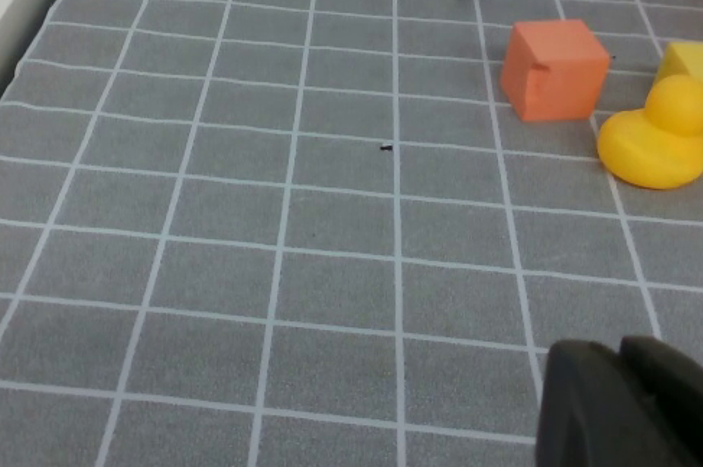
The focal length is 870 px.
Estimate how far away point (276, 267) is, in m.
0.360
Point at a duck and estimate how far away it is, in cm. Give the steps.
Location: (653, 146)
Opposite edges: (646, 188), (663, 78)
Span in the image = sqrt((663 - 646)^2 + (188 - 78)^2) = 111 px
Physical span: about 5.1 cm
Depth = focal length * physical span / span in the image = 870 * 5.1 / 111 = 40.0 cm
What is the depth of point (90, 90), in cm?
45.4
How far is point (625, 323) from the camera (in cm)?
34.2
